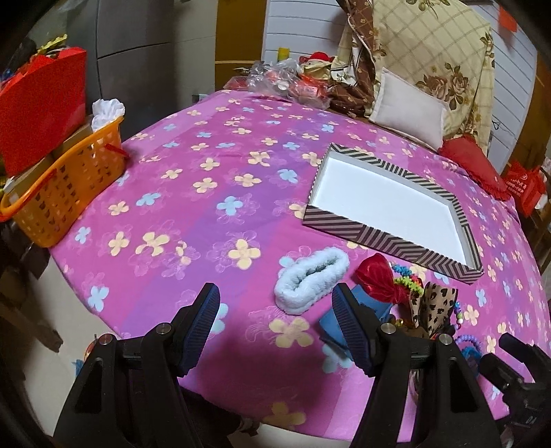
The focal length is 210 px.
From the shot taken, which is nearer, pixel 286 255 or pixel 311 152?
pixel 286 255

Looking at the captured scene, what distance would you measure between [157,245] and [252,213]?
5.53 inches

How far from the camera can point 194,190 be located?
32.5 cm

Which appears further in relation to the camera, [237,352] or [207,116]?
[207,116]

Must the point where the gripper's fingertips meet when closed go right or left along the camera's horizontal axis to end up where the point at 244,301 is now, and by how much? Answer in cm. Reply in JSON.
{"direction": "left", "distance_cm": 3.3}

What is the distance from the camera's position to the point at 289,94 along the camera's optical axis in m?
0.814

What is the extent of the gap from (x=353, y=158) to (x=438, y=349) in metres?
0.424

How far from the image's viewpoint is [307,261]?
203 millimetres

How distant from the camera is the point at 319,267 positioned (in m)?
0.204

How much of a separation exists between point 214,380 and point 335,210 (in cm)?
27.9

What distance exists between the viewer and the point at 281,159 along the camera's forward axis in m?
0.403

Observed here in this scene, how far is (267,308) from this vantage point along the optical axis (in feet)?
0.693

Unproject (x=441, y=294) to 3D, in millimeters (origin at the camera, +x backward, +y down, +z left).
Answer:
(-156, 62, -164)

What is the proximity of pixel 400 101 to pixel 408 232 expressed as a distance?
2.832 ft

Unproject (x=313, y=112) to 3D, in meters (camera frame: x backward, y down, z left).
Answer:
(-0.665, -0.424, -0.133)

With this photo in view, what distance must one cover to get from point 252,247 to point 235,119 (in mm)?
455

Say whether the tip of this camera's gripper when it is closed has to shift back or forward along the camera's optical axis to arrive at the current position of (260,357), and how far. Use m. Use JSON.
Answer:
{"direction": "forward", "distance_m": 0.046}

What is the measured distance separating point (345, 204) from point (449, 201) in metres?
0.297

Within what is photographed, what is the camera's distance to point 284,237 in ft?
0.909

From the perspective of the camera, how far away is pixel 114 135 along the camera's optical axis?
0.925 ft

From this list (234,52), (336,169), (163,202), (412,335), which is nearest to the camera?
(412,335)

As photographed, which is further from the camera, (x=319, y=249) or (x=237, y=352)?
(x=319, y=249)

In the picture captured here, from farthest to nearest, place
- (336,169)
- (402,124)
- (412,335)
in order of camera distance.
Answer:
(402,124) > (336,169) > (412,335)

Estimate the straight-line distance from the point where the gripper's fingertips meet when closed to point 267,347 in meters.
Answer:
0.095

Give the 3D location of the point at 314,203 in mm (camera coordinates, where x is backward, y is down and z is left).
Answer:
(-325, -44, -60)

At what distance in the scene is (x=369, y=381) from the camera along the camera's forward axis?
0.161 metres

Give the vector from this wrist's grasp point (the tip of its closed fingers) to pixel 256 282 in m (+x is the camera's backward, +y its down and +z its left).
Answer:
(-0.101, 0.021, 0.022)
